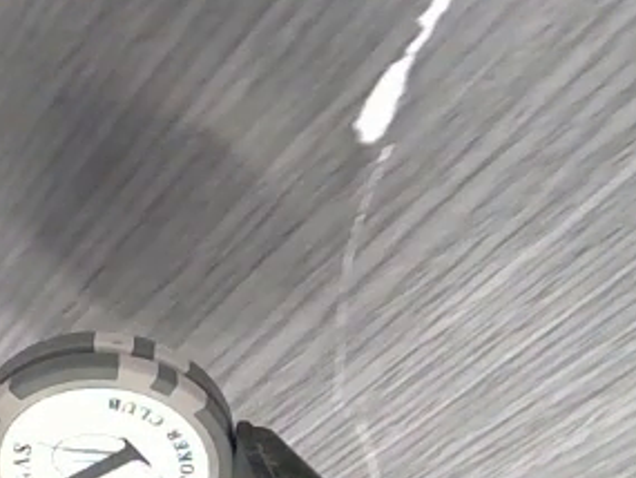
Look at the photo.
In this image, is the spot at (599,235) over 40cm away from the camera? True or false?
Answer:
False.
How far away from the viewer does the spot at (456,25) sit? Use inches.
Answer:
5.5in.
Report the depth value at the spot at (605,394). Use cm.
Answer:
17.3cm.
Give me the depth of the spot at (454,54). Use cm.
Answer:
14.1cm.
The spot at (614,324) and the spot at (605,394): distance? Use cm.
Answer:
1.5cm.
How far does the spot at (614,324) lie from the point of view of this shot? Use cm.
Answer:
16.5cm.
